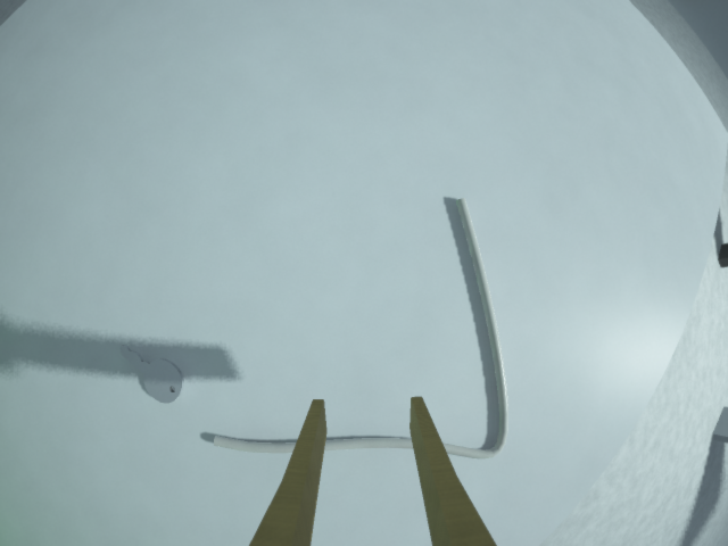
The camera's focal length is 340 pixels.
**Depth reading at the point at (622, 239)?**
Approx. 0.220 m

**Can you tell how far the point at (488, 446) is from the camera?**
Approx. 0.186 m

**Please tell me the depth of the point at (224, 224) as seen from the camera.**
Approx. 0.183 m

